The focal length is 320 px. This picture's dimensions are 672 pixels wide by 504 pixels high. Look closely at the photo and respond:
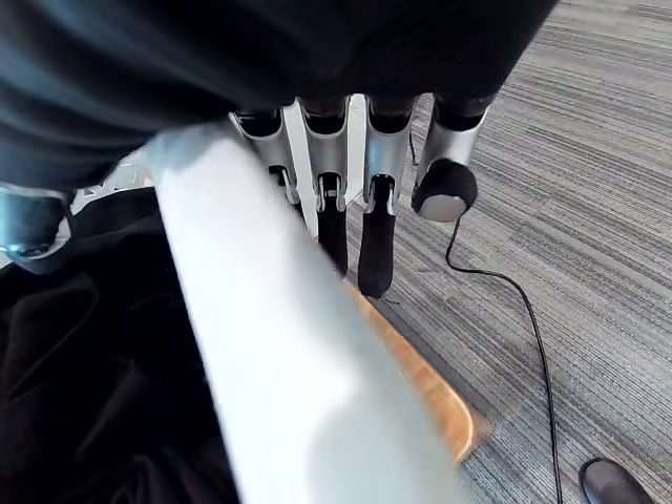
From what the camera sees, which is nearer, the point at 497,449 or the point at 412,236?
the point at 497,449

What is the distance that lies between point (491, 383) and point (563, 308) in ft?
0.612

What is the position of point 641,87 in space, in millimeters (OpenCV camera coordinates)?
(670, -374, 652)

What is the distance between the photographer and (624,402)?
0.479 meters

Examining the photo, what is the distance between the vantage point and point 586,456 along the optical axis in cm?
47.1

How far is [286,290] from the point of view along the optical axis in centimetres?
6.6

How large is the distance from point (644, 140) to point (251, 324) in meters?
0.880

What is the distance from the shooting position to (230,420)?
0.062 metres

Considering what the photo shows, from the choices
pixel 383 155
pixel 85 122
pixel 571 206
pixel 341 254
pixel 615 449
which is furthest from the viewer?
pixel 571 206

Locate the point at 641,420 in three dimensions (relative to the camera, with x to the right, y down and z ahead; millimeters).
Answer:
(473, 237, 461)

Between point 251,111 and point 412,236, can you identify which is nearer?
point 251,111

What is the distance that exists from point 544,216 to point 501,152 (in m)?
0.189

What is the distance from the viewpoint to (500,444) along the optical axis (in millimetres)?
521

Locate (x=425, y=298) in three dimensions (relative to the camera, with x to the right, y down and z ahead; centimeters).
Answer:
(21.1, 7.6, 67.3)

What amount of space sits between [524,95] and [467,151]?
86.9 cm

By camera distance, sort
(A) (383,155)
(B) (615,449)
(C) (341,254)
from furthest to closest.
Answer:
(B) (615,449)
(C) (341,254)
(A) (383,155)

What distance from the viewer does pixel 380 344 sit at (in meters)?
0.067

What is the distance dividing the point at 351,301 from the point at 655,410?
0.658 metres

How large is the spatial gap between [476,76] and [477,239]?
2.216 ft

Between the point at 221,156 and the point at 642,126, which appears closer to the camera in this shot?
the point at 221,156

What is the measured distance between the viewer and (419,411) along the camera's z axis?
0.203ft

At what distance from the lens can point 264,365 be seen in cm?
6.0

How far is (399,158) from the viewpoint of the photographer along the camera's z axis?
0.397ft
